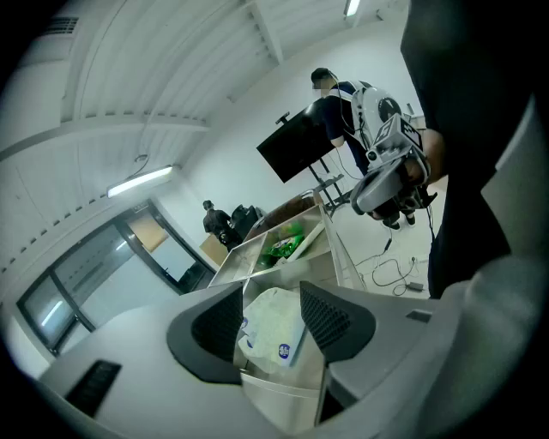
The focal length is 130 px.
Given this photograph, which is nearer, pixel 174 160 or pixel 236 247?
pixel 236 247

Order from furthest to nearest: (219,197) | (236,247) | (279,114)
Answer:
(219,197)
(279,114)
(236,247)

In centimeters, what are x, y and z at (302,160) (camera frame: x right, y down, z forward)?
(50.4, -98.4, 210.2)

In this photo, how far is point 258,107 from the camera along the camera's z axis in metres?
2.105

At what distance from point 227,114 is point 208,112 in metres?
0.421

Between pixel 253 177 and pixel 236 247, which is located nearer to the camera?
pixel 236 247

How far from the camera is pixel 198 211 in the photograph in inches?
128.13

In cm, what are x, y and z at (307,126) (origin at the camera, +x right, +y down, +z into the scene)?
(56.9, -151.5, 185.1)

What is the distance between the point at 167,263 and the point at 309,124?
3928 millimetres

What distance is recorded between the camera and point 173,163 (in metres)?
2.731

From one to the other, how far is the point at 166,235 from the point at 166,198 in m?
0.910

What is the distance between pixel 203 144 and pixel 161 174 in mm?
1206

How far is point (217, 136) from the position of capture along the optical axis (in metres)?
2.484

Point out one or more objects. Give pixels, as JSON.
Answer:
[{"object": "packet", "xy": [273, 330]}]

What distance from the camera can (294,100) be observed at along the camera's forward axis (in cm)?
193.7

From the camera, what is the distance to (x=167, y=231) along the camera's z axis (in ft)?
8.624

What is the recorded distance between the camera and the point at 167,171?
207.3 cm

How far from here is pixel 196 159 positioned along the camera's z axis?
279.7cm
